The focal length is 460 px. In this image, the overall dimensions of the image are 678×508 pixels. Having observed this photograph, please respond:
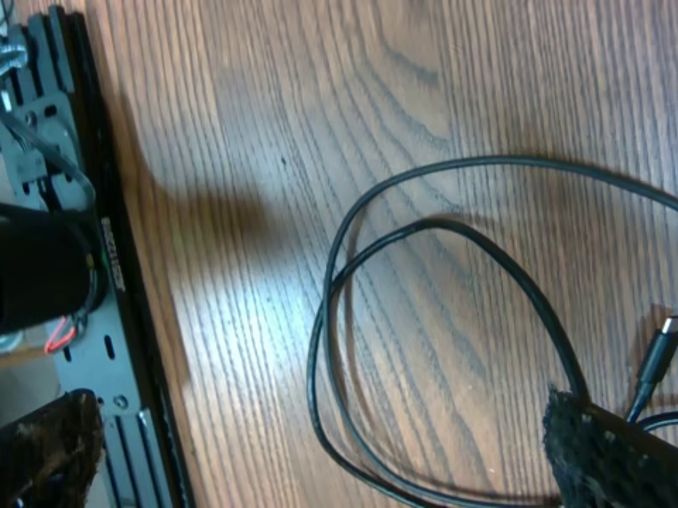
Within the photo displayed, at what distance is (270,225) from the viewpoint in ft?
0.836

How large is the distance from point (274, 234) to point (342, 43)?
105mm

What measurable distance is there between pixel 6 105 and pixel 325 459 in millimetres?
295

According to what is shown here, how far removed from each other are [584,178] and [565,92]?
0.037 metres

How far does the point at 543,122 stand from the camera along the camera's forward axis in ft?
0.648

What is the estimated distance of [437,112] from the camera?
21.3 centimetres

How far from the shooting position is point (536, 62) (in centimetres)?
19.5

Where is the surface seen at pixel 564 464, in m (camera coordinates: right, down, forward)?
(0.044, 0.041, 0.090)

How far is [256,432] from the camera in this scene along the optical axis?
0.926 feet

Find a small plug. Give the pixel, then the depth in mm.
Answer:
(665, 343), 190 mm

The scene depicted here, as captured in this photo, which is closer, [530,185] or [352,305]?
[530,185]

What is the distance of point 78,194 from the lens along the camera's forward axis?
267mm

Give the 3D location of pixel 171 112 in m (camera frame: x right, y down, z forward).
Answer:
(-0.099, -0.084, 0.268)

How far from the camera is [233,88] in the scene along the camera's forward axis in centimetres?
25.0

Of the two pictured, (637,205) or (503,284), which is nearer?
(637,205)

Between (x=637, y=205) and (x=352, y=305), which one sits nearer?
(x=637, y=205)

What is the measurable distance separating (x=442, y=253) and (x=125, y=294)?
0.616 feet

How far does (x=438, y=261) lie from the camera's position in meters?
0.224
